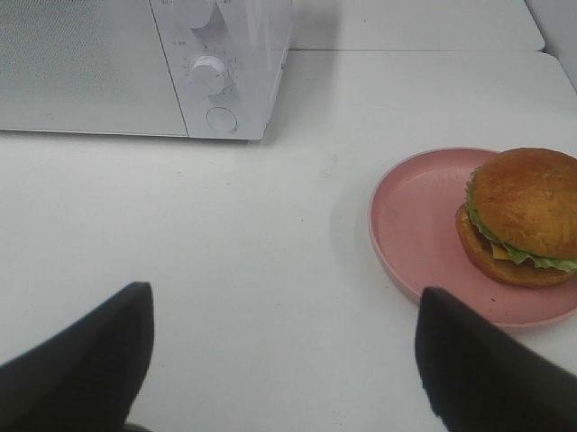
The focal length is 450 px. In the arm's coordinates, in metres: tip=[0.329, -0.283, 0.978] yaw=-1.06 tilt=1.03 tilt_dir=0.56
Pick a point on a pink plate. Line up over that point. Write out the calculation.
Pink plate: at (415, 226)
Spot straight below the gripper: below the picture
Gap right in the picture ≈ 0.109 m
Gap up in the picture ≈ 0.201 m
Picture right, in the arm's axes = (cos(yaw), sin(yaw)) = (cos(-1.06), sin(-1.06)) = (0.489, -0.872)
Picture up, in the arm's axes = (-sin(yaw), cos(yaw)) = (0.872, 0.489)
Move = gap right · picture right + gap up · picture up = 0.109 · (0.489, -0.872) + 0.201 · (0.872, 0.489) = (0.229, 0.003) m
Goal = tip + move = (0.329, -0.283) + (0.229, 0.003) = (0.558, -0.280) m
Length of the move = √(0.229² + 0.003²) = 0.229 m
Lined up already (within 0.02 m)? 0.229 ≥ 0.02, so no
